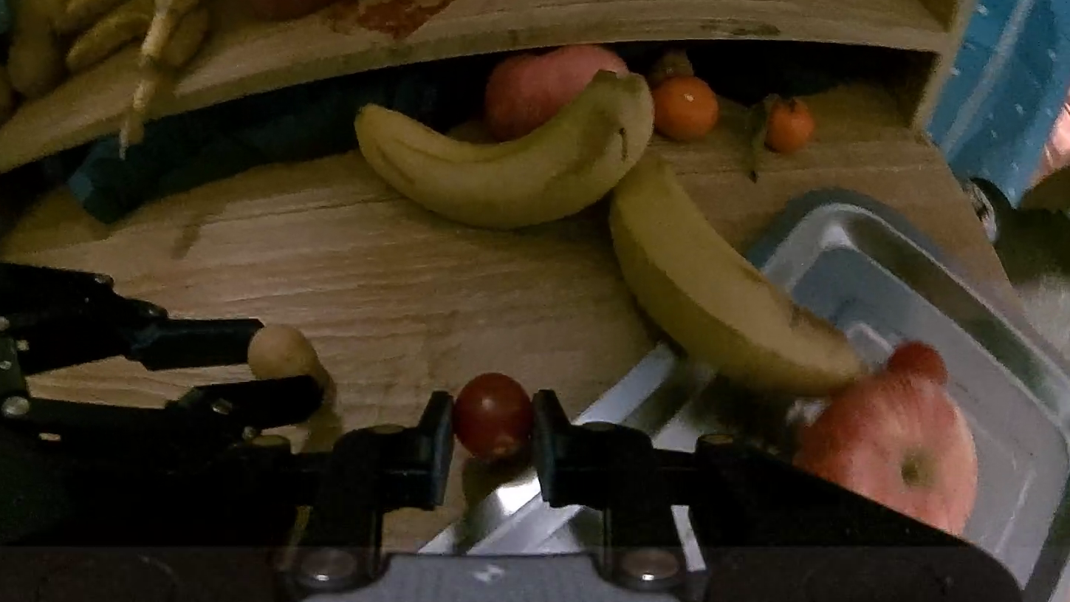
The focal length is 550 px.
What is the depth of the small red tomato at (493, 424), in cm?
15.2
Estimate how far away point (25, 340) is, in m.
0.12
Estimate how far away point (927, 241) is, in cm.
18.0
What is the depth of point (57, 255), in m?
0.28
